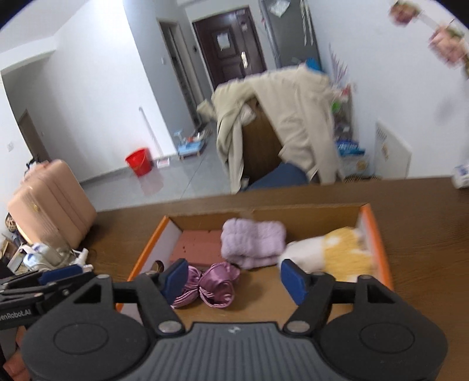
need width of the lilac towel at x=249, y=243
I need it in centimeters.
8.8 centimeters wide.
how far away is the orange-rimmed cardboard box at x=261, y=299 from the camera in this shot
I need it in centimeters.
It's about 27.7 centimeters away.
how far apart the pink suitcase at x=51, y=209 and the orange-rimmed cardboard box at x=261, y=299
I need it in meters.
Looks like 0.515 meters.
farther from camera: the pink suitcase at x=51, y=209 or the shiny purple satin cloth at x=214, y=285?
It would be the pink suitcase.
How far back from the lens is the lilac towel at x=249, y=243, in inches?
It's about 11.8 inches away.
